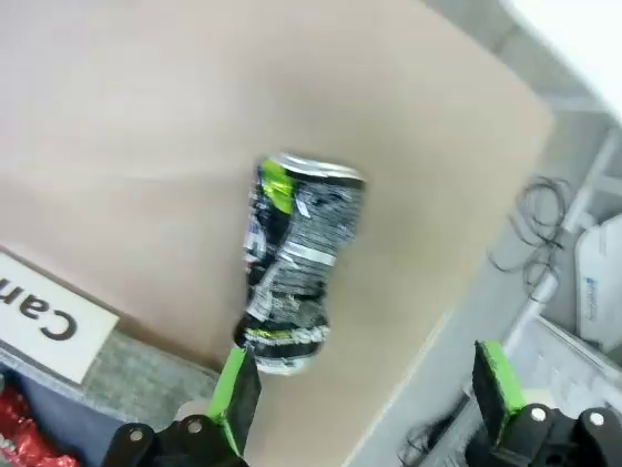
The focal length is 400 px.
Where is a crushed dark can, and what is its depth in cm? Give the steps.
Pixel: (306, 202)
Opposite edges: (267, 371), (314, 161)
Size in pixels = sqrt((314 - 267)^2 + (371 - 161)^2) = 215 px
Physical size ≈ 12.4 cm
Distance = focal length * physical size / size in pixels = 400 * 12.4 / 215 = 23.1 cm
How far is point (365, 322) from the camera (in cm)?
29.2
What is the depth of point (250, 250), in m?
0.24
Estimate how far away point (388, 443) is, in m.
1.42
